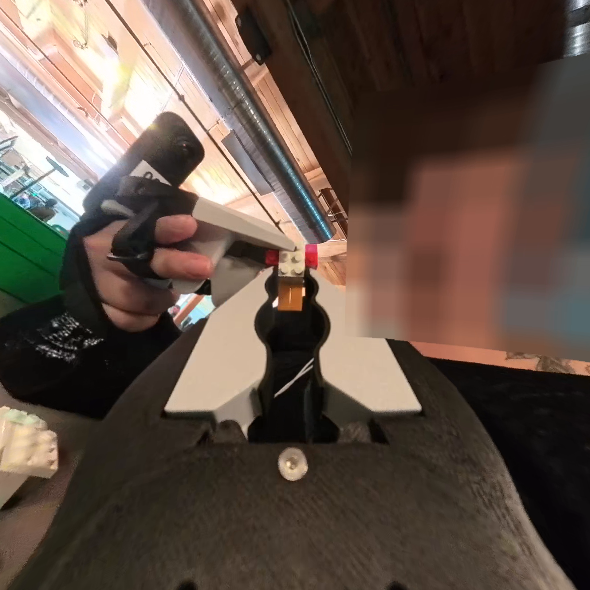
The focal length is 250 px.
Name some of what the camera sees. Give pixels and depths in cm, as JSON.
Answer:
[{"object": "white lego build", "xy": [25, 447], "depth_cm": 9.3}, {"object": "small lego assembly", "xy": [291, 266], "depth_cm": 14.2}]

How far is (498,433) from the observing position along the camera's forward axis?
0.185 meters

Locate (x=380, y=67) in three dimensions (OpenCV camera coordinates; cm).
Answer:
(73.3, -194.8, 211.9)

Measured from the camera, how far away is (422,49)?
190.2cm

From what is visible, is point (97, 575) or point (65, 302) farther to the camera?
point (65, 302)

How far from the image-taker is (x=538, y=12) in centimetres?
147.6

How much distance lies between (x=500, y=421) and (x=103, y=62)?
243.01 inches

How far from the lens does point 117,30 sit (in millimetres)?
2840

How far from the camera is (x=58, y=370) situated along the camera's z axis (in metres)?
0.179

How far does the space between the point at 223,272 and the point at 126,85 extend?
224.42 inches

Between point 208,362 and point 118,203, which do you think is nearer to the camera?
point 208,362

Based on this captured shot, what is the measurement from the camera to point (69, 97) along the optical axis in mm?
4379

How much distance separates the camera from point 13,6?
152.64 inches

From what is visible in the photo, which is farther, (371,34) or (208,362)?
(371,34)

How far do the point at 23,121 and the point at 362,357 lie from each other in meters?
7.315

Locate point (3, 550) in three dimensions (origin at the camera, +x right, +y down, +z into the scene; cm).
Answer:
(-10.2, 8.9, 8.6)

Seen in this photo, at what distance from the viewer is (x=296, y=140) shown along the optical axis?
124.09 inches

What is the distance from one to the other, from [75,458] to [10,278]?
1.145ft
